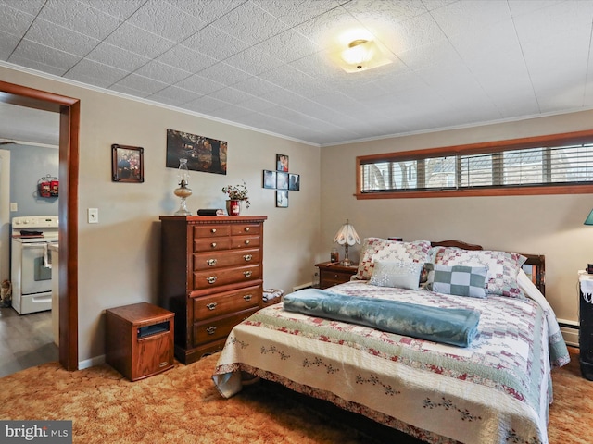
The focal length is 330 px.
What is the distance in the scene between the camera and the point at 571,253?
3.22 metres

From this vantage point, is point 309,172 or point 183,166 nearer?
point 183,166

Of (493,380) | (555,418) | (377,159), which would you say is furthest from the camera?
(377,159)

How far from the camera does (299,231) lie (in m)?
4.75

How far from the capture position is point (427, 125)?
152 inches

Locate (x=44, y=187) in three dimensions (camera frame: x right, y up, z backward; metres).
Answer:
(-3.80, 0.52, -5.00)

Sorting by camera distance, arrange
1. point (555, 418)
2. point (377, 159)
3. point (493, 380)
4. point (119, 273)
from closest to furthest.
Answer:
point (493, 380)
point (555, 418)
point (119, 273)
point (377, 159)

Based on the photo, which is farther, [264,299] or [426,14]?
[264,299]

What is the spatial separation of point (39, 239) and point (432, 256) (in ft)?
16.4

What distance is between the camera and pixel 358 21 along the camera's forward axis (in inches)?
70.8

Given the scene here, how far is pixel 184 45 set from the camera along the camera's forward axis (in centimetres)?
207

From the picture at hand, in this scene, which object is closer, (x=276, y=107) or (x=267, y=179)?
(x=276, y=107)

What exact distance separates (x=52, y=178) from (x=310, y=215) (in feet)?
13.1

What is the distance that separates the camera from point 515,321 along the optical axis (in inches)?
86.4

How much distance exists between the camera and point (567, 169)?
3.28 m

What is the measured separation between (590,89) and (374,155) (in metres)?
2.24

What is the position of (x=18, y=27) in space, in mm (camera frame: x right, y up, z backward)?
(-1553, 1092, -1863)

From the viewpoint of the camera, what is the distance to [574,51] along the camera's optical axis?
82.0 inches

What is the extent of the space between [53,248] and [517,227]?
4.70 m

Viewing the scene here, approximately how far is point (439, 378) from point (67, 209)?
2882mm

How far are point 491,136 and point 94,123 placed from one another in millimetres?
3922

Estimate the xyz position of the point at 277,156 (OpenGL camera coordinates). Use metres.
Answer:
(-0.25, 0.86, -4.38)

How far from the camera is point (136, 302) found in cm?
307
